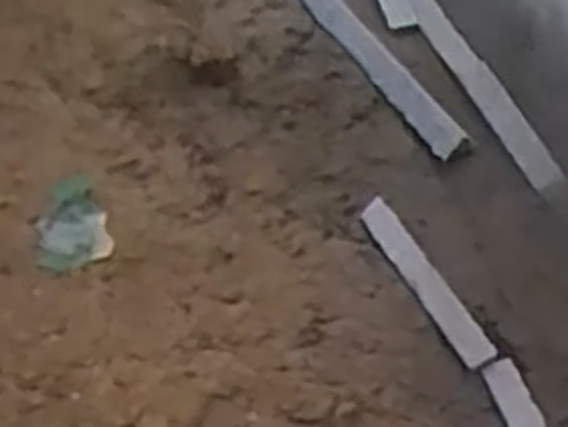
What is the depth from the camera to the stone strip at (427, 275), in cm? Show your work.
Opposite edges: (368, 203), (486, 363)
Real span across the view ≈ 11.0 cm
Apparent span = √((486 - 368)² + (363 - 203)²) = 199 px
Focal length ≈ 1160 px
Depth = focal length · real span / apparent span = 1160 · 11.0 / 199 = 64.1 cm
